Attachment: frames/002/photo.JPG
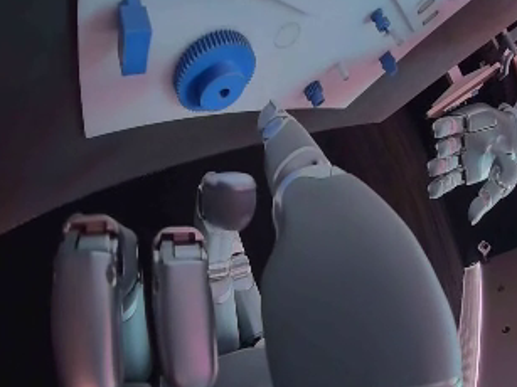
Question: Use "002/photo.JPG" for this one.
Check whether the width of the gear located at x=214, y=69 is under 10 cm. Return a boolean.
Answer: True

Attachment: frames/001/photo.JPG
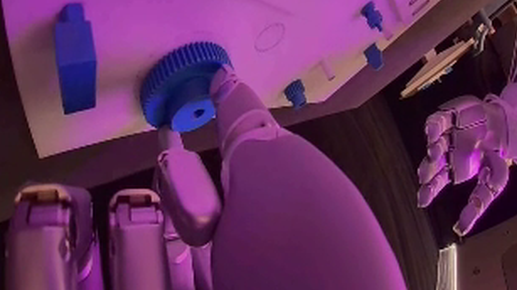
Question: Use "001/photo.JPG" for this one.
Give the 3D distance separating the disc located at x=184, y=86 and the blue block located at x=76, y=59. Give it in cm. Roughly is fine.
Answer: Approximately 7 cm

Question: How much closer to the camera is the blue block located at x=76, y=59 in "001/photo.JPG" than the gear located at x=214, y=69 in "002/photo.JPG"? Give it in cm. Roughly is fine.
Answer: 8 cm

